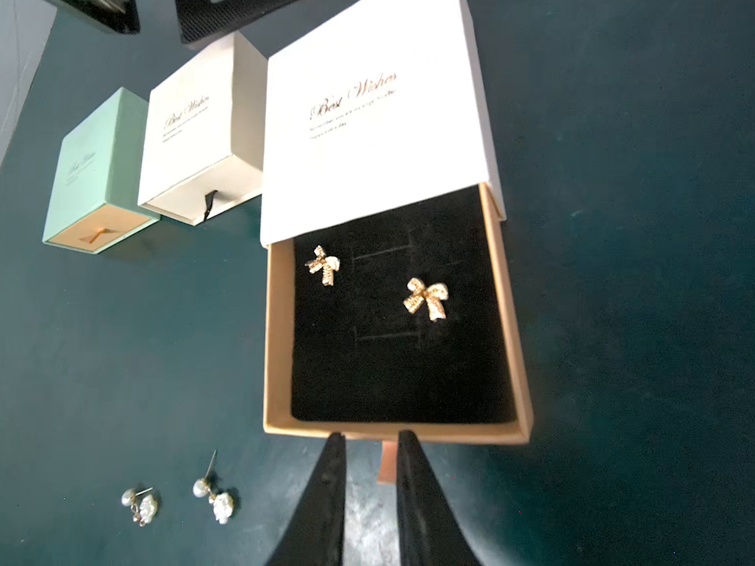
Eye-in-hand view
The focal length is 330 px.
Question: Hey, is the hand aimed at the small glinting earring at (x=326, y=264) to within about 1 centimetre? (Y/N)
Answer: N

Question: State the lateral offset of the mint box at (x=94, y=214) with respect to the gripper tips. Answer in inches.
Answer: left: 7.5

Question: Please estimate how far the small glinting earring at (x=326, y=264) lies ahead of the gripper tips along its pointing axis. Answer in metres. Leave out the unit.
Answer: 0.066

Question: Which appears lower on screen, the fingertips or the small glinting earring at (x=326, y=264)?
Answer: the fingertips

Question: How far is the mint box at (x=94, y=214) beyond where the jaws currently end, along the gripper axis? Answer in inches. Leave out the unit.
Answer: 6.4

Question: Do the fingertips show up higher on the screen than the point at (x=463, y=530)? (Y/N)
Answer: Y

